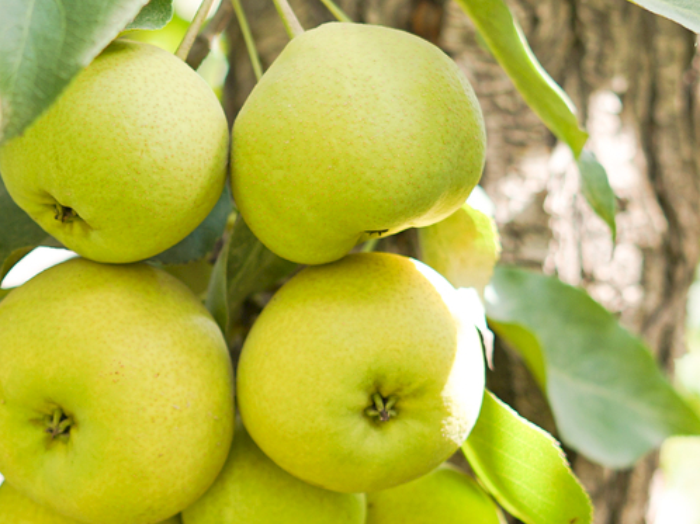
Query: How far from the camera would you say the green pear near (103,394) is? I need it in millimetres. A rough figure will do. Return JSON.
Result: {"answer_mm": 261}
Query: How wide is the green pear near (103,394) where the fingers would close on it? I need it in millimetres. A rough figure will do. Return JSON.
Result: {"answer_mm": 55}
